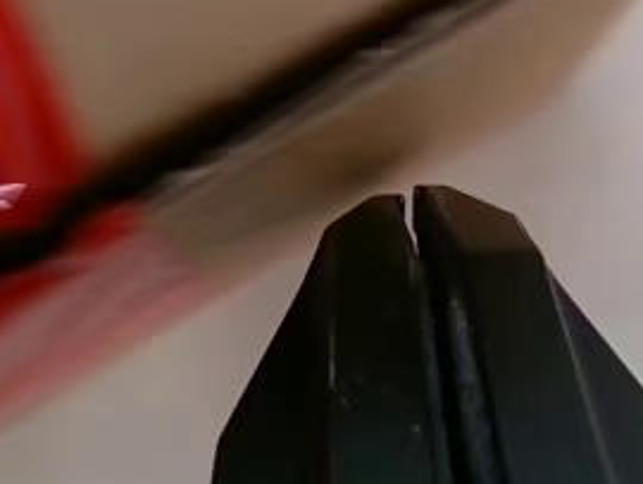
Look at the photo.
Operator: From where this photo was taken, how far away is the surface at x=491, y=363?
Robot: Looks like 2.6in.
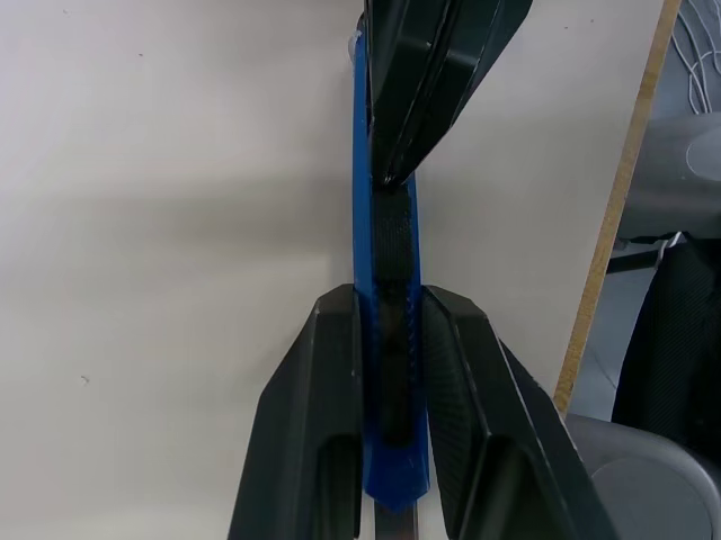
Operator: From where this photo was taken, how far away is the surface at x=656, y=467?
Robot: Looks like 9.4in.
